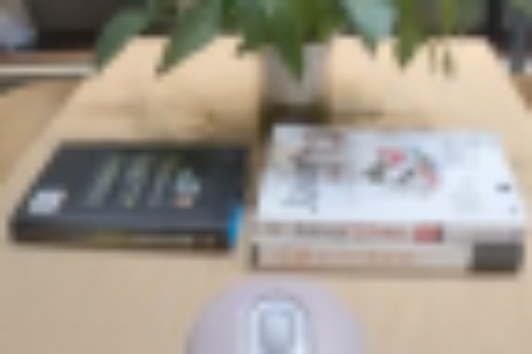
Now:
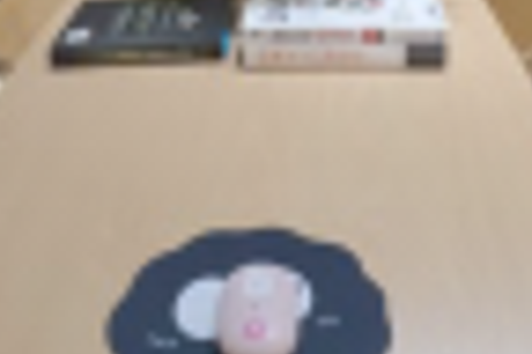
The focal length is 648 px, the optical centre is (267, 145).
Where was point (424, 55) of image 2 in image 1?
[495, 258]
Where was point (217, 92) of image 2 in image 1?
[221, 306]
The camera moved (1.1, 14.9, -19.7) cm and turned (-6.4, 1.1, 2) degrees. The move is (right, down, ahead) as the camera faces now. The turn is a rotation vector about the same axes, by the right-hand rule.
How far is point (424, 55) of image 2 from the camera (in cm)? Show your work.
Same point in image 1: (495, 258)
Lens distortion: too large to triangulate
Estimated depth ≈ 80.7 cm
